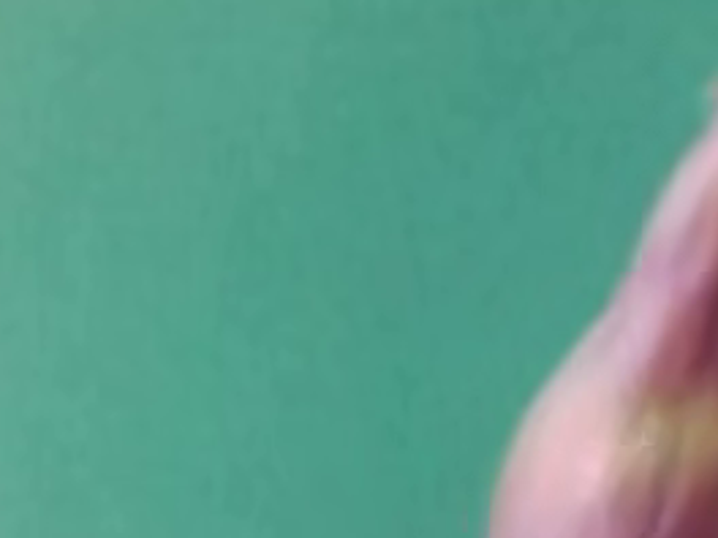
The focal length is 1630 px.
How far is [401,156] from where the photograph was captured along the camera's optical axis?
0.489 ft

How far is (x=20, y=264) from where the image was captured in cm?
16.7

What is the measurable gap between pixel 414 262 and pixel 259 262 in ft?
0.05

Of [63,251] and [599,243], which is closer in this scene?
[599,243]

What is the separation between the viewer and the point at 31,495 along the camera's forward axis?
17.2 centimetres

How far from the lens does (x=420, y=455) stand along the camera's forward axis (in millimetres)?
154

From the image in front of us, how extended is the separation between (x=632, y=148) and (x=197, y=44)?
0.138 ft

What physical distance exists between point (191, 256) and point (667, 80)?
49 millimetres

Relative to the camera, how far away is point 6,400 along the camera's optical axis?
0.17m

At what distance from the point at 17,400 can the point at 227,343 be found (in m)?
0.03

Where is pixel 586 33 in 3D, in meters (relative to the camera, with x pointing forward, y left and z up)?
(0.140, -0.019, 0.020)

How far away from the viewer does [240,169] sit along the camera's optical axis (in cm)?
15.6

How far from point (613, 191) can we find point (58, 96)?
5.5 centimetres

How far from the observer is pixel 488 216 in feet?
0.48

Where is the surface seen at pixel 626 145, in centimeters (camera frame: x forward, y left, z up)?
(14.1, -2.3, 1.1)

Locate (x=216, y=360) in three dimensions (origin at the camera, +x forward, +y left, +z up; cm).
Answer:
(16.1, 1.4, -0.9)

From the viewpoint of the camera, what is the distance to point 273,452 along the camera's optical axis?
16.0cm

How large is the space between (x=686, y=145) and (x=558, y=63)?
0.043 ft

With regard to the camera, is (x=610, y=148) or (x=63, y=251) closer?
(x=610, y=148)

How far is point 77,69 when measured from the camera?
160 millimetres
